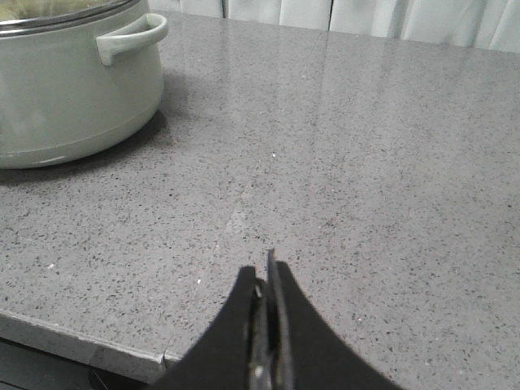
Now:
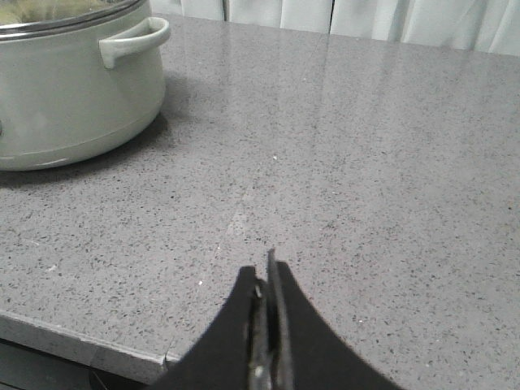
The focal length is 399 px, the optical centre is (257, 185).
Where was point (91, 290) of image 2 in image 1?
[89, 288]
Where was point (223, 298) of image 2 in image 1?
[222, 297]
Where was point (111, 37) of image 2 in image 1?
[109, 34]
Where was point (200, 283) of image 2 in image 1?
[198, 281]
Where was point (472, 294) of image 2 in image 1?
[472, 292]
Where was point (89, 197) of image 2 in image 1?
[87, 195]
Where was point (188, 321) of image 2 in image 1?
[187, 319]
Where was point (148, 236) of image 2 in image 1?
[146, 234]
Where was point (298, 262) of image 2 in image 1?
[297, 260]
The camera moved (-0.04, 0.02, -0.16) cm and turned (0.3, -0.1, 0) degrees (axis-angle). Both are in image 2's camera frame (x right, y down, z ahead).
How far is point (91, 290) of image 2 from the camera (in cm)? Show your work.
Match in image 1: (89, 288)
Lens distortion: small
Corrected for the turn = (89, 288) rotated by (-0.3, 0.1, 0) degrees = (90, 290)
Shift in x = 90 − 91 = -1 px, too small to triangulate
Estimated depth ≈ 28.4 cm
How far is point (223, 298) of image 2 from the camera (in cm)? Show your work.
Match in image 1: (222, 297)
Lens distortion: small
Corrected for the turn = (222, 297) rotated by (-0.3, 0.1, 0) degrees = (223, 299)
Shift in y = 299 − 298 = 1 px, too small to triangulate
Estimated depth ≈ 28.3 cm
